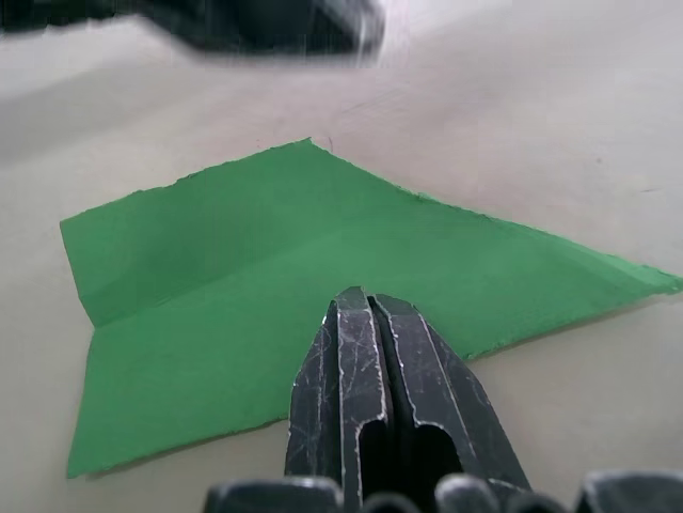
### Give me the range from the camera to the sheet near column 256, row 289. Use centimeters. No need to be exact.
12 centimeters, roughly.

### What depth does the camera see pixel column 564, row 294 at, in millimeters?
Pixel column 564, row 294 sits about 103 millimeters away.

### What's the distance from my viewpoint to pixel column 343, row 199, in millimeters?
146 millimeters or so.

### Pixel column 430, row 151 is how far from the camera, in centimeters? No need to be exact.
It's about 15 centimeters away.

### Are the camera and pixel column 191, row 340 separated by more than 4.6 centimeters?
yes

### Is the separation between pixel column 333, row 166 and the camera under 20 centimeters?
yes

